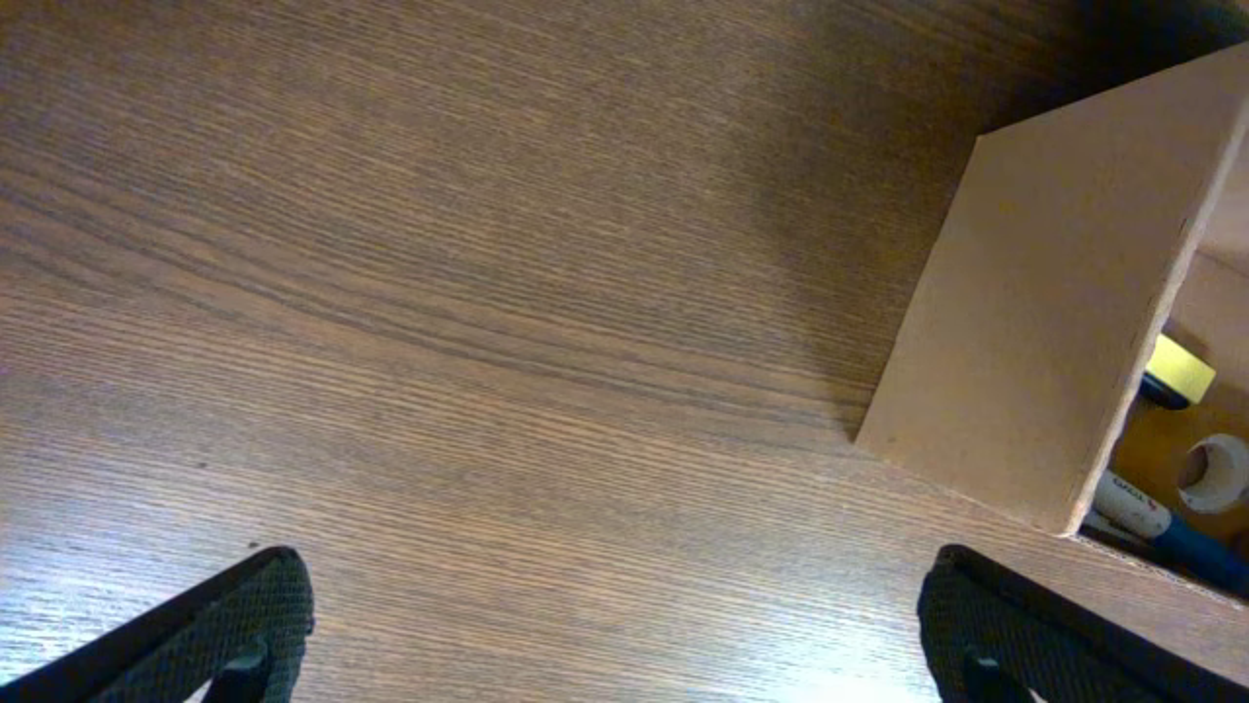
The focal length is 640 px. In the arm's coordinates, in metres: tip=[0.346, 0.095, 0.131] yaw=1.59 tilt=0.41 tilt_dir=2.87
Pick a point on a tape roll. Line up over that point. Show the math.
Tape roll: at (1212, 496)
Going straight down, the gripper lands at: (575, 420)
Offset right in the image ≈ 0.271 m
Offset up in the image ≈ -0.035 m
Image right, in the arm's axes = (cos(yaw), sin(yaw)) = (cos(1.59), sin(1.59)) = (-0.019, 1.000)
Image up, in the arm's axes = (-sin(yaw), cos(yaw)) = (-1.000, -0.019)
Move = offset right · image right + offset up · image up = 0.271 · (-0.019, 1.000) + (-0.035) · (-1.000, -0.019) = (0.030, 0.272) m
Target = tip + move = (0.346, 0.095) + (0.030, 0.272) = (0.376, 0.367) m
Length of the move = √(0.030² + 0.272²) = 0.274 m
Lined up before the move (within 0.02 m)? 0.274 ≥ 0.02, so no
